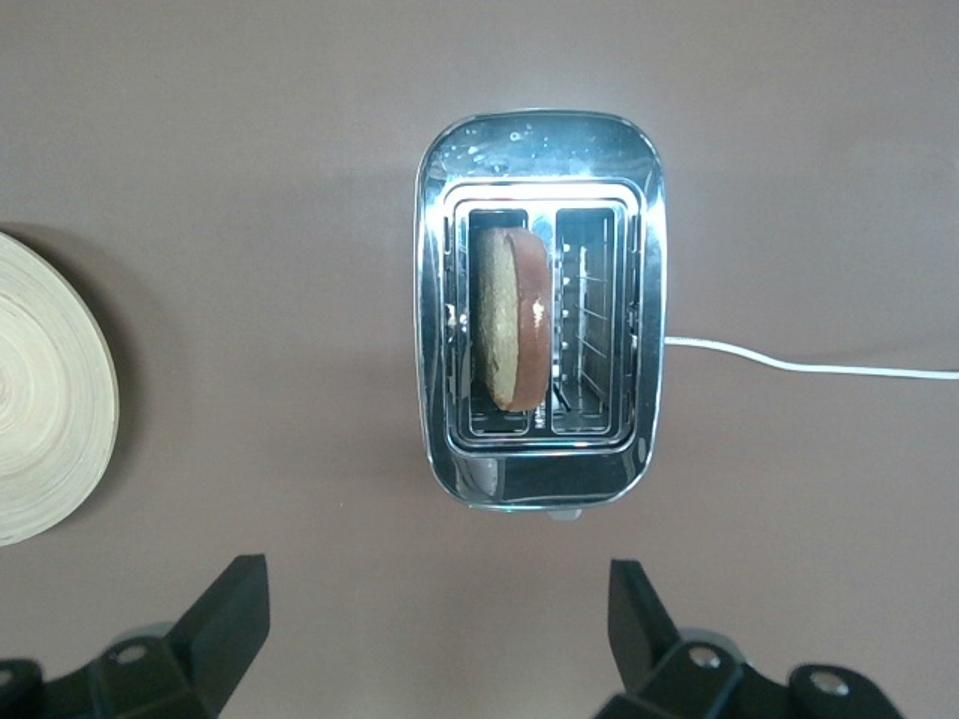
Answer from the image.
Question: One statement says the plate seen at (57,375) is right of the image centre; another says it is left. Which should be accepted, the first or the second?
Answer: the second

Question: If the plate seen at (57,375) were shoved to the right across the picture, would it head toward the edge or the middle?
Answer: the middle

